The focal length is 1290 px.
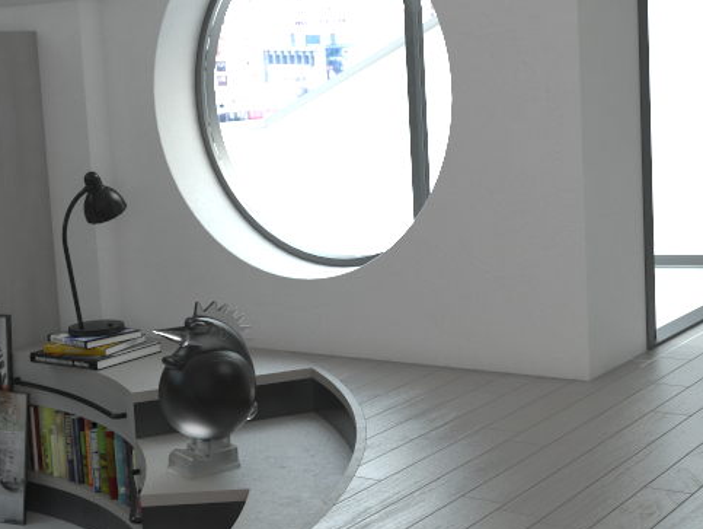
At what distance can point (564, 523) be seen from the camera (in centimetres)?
313

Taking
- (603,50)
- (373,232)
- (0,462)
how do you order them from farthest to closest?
(373,232) > (0,462) > (603,50)

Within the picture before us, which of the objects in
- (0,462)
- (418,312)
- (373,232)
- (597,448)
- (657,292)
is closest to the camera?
(597,448)

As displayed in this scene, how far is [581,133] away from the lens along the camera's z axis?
4381 mm

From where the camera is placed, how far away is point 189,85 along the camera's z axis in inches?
223

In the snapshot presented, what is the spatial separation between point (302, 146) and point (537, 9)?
21.1 m

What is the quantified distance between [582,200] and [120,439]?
2.02 m

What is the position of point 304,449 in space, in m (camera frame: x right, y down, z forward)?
(-0.16, 0.64, 4.48)

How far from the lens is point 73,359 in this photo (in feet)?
16.9

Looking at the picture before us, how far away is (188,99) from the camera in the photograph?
223 inches

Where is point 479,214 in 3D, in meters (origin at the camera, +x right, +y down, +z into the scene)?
(0.46, -0.18, 4.65)

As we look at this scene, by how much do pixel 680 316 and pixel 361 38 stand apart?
100ft

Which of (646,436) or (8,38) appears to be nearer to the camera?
(646,436)

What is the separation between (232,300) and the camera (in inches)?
213

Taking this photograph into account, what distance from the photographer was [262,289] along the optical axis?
530 centimetres

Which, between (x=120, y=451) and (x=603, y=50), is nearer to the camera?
(x=603, y=50)

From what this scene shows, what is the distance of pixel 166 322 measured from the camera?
222 inches

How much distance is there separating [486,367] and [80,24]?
7.53ft

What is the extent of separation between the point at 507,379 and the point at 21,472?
217cm

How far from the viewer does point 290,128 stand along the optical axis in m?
25.4

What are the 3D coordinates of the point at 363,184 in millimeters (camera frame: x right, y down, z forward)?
(228, -1565, 25138)

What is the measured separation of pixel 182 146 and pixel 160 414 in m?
1.36

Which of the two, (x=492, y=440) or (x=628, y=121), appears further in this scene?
(x=628, y=121)
